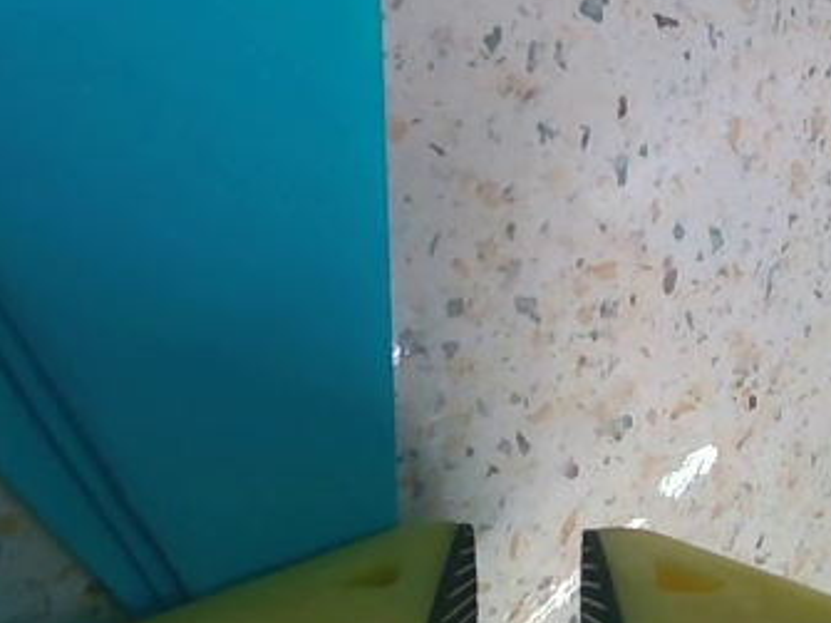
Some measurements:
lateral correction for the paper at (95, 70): Left.
